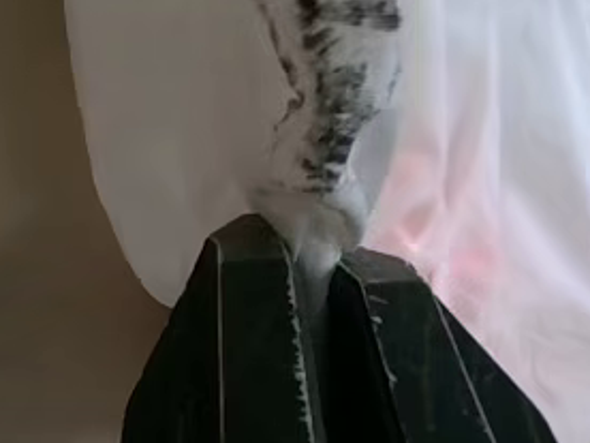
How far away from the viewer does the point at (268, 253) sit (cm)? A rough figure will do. Depth: 7 centimeters.
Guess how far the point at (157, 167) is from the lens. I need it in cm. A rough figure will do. 10 centimeters from the camera.
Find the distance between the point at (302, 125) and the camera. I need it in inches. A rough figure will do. Depth: 3 inches.
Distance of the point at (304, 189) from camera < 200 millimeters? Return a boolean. true
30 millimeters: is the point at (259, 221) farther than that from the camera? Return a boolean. true
